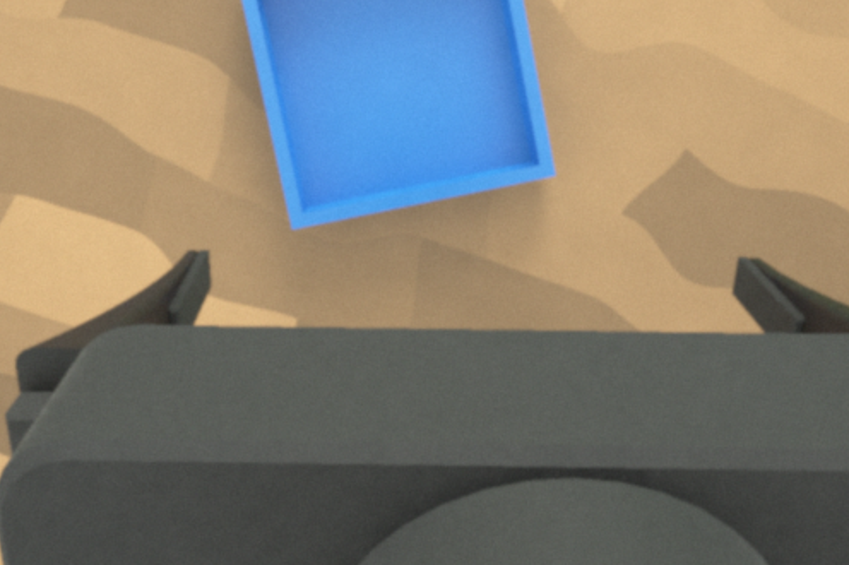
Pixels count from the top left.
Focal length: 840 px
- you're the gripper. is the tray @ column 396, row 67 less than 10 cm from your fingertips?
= No
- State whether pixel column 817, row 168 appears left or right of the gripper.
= right
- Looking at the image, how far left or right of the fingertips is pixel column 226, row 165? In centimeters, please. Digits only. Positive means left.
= 8.6
